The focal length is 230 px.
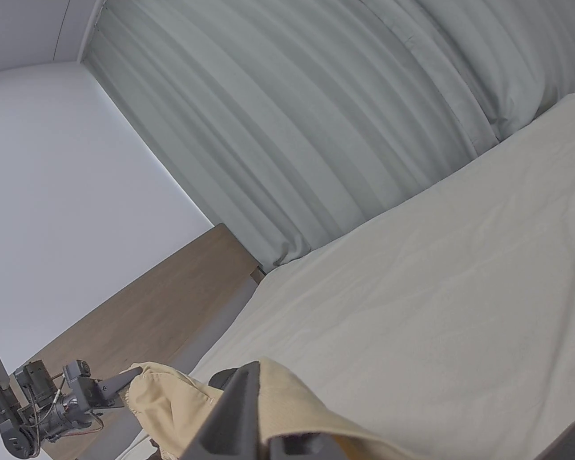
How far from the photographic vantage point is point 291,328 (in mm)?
708

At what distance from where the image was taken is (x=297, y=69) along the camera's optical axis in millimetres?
976

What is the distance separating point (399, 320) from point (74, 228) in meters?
1.42

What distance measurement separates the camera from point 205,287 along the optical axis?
1.19 meters

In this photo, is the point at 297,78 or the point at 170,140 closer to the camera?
the point at 297,78

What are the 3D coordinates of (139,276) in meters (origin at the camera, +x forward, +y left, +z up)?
(0.962, 0.712, -0.221)

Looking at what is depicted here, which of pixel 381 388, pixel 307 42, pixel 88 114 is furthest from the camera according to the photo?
pixel 88 114

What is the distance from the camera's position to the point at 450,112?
0.82 metres

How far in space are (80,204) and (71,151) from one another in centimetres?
41.8

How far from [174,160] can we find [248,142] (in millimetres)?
550

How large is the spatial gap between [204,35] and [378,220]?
1360 millimetres

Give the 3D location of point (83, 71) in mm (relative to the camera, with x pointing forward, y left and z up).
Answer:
(1301, 1702, 1424)

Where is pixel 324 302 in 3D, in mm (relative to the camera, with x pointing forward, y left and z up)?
(720, -121, -232)

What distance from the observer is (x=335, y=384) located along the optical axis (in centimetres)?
39.5

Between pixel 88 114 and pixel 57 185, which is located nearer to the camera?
pixel 57 185

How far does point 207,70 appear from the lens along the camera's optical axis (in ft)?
3.55

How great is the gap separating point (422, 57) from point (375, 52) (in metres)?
0.20

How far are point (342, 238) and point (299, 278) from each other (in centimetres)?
32.4

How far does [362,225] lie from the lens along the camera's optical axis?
116.2cm

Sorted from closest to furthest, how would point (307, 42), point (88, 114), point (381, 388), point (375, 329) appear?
point (381, 388), point (375, 329), point (307, 42), point (88, 114)

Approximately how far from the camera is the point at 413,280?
52.5 cm

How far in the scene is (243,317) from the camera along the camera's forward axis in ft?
3.56

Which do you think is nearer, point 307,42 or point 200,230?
point 307,42
